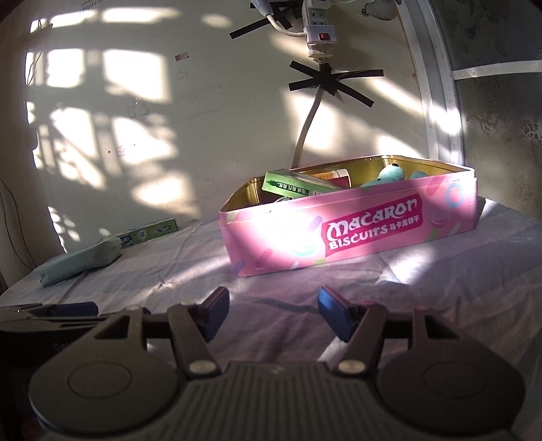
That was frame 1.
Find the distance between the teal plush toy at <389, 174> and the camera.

approx. 11.9 in

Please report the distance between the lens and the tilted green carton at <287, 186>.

approx. 13.3 in

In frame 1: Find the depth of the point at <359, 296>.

approx. 7.7 in

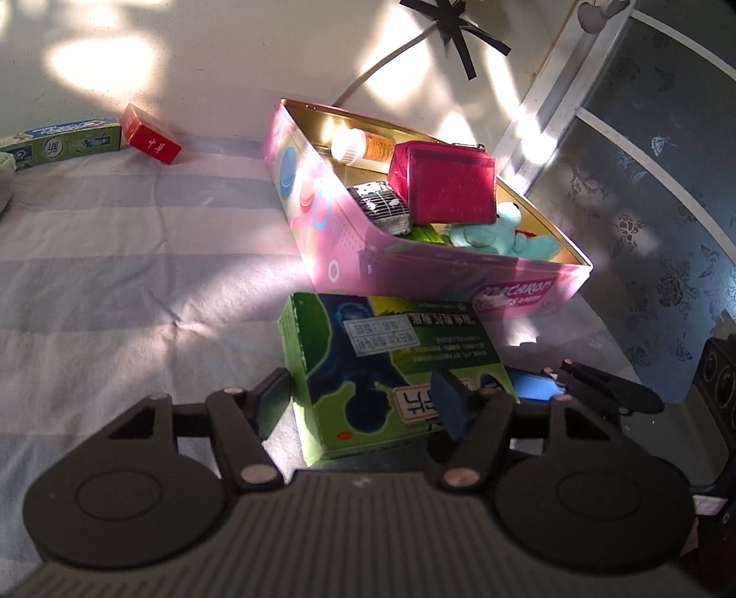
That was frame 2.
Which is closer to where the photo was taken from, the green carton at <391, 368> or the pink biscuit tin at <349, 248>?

the green carton

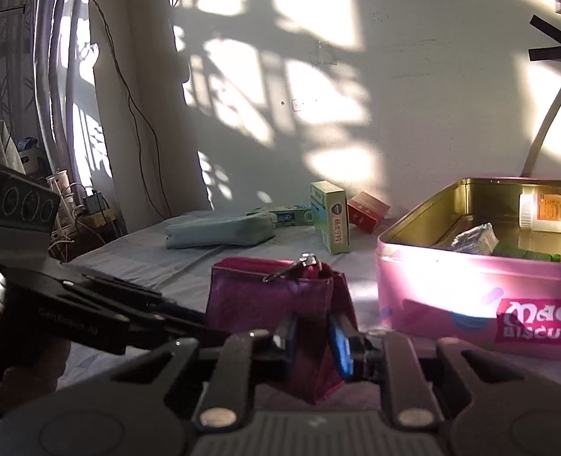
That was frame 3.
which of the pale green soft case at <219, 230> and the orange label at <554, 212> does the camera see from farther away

the pale green soft case

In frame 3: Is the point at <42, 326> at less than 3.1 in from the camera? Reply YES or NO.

NO

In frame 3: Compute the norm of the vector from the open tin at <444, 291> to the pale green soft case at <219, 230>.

approx. 15.4 in

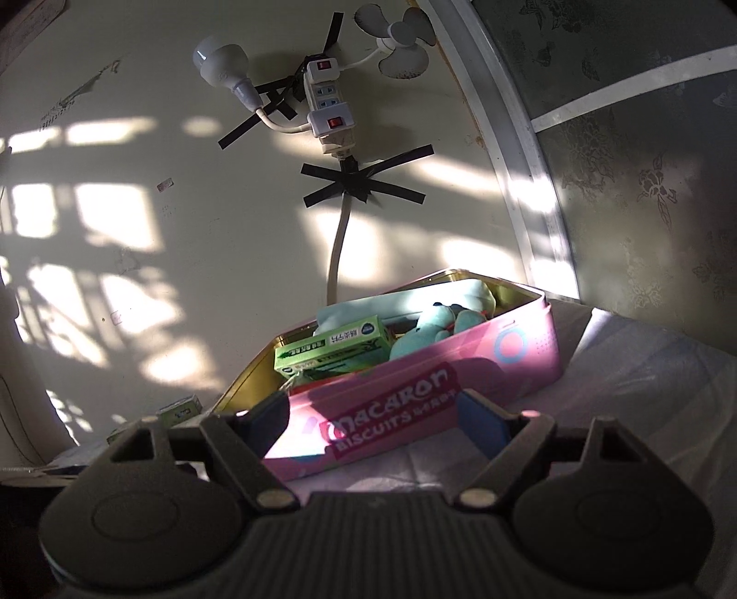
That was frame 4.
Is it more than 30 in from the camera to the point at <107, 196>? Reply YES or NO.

NO

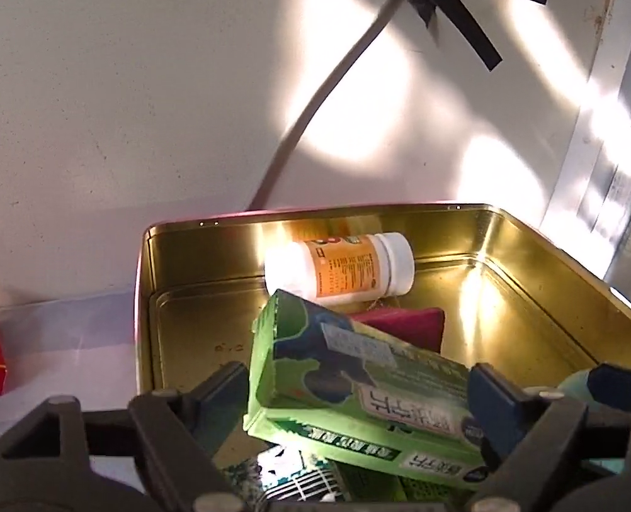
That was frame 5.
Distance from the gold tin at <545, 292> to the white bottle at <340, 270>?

approx. 7.1 in

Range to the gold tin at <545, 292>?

approx. 14.4 in

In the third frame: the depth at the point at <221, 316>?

approx. 7.0 in

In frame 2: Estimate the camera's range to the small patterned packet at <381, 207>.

approx. 10.2 in

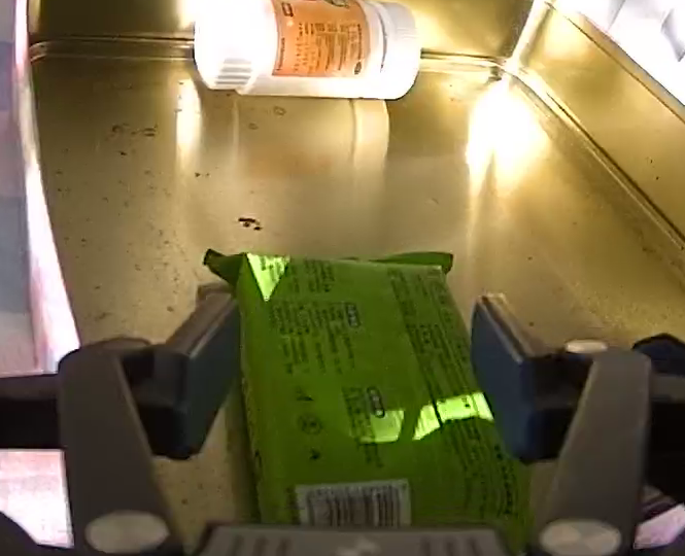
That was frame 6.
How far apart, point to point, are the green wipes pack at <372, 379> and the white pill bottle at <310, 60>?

approx. 7.3 in

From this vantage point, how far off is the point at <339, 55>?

approx. 14.1 in

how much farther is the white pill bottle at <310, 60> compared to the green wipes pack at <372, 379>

approx. 5.0 in

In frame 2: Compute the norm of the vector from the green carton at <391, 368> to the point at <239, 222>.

approx. 6.9 in

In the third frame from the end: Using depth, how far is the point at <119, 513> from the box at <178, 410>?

approx. 22.3 in

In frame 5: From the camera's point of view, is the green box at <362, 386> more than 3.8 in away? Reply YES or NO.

YES

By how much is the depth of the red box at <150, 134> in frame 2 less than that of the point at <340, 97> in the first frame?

10.0 in

